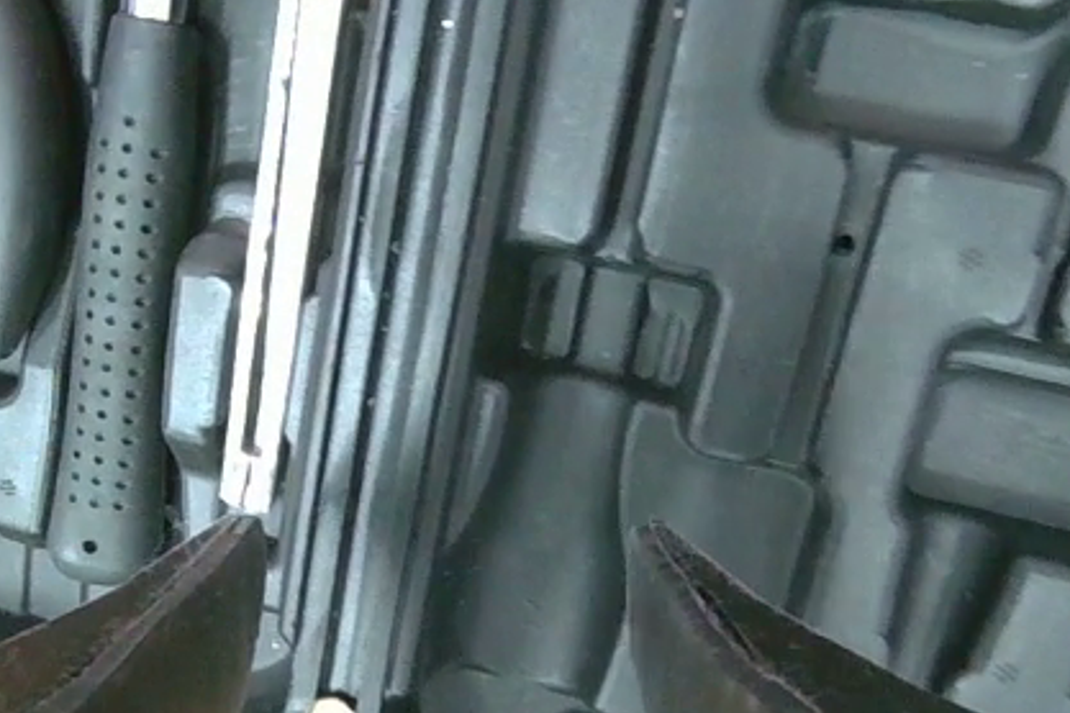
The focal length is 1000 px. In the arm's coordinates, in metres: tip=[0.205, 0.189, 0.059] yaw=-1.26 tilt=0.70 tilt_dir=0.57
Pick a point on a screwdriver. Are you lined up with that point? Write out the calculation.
Screwdriver: pixel (109, 524)
Spot straight below the gripper: (480, 496)
Gap right in the picture ≈ -0.071 m
Gap up in the picture ≈ -0.010 m
Picture right, in the arm's axes = (cos(yaw), sin(yaw)) = (cos(-1.26), sin(-1.26)) = (0.306, -0.952)
Picture up, in the arm's axes = (-sin(yaw), cos(yaw)) = (0.952, 0.306)
Move = gap right · picture right + gap up · picture up = -0.071 · (0.306, -0.952) + (-0.010) · (0.952, 0.306) = (-0.031, 0.065) m
New position = tip + move = (0.205, 0.189) + (-0.031, 0.065) = (0.174, 0.254) m
Distance to move = √((-0.031)² + 0.065²) = 0.072 m
Lined up (within 0.02 m)? 0.072 ≥ 0.02, so no
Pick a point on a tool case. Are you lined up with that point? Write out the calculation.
Tool case: pixel (819, 175)
Spot straight below the gripper: (480, 496)
Gap right in the picture ≈ 0.053 m
Gap up in the picture ≈ 0.054 m
Picture right, in the arm's axes = (cos(yaw), sin(yaw)) = (cos(-1.26), sin(-1.26)) = (0.306, -0.952)
Picture up, in the arm's axes = (-sin(yaw), cos(yaw)) = (0.952, 0.306)
Move = gap right · picture right + gap up · picture up = 0.053 · (0.306, -0.952) + 0.054 · (0.952, 0.306) = (0.068, -0.034) m
New position = tip + move = (0.205, 0.189) + (0.068, -0.034) = (0.273, 0.155) m
Distance to move = √(0.068² + (-0.034)²) = 0.076 m
Lined up (within 0.02 m)? 0.076 ≥ 0.02, so no
